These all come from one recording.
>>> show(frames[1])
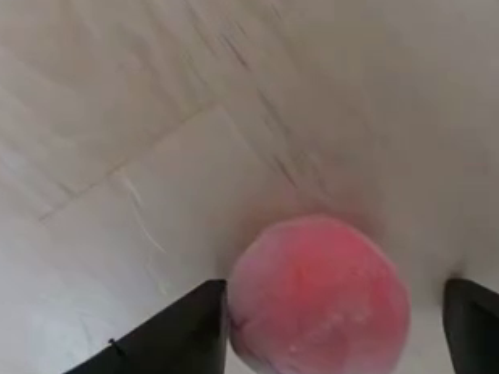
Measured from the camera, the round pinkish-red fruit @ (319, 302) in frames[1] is 3.6 inches away.
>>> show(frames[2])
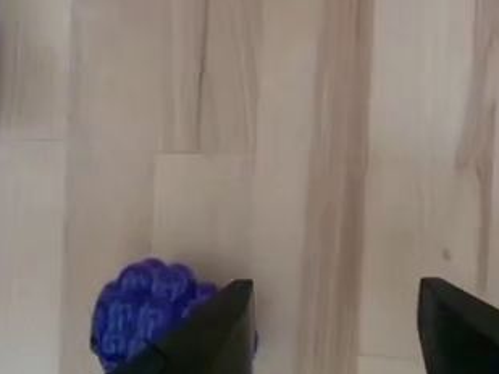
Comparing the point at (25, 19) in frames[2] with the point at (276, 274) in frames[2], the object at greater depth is the point at (25, 19) in frames[2].
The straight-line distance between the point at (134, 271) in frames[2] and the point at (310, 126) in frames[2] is 3.5 inches.
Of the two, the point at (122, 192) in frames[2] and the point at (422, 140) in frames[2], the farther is the point at (122, 192) in frames[2].
